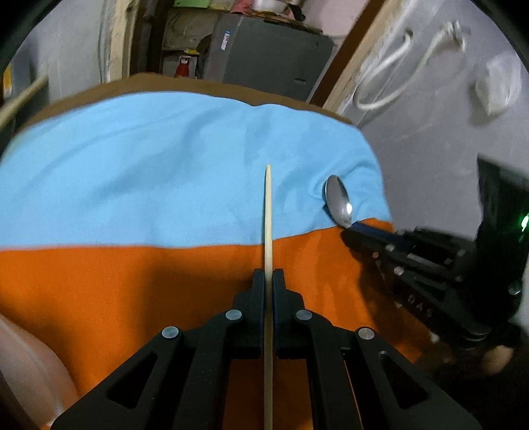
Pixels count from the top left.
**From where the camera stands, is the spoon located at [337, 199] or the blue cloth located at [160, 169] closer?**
the blue cloth

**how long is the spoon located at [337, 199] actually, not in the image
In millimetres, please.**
49 mm

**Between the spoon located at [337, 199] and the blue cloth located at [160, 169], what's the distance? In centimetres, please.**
14.4 cm

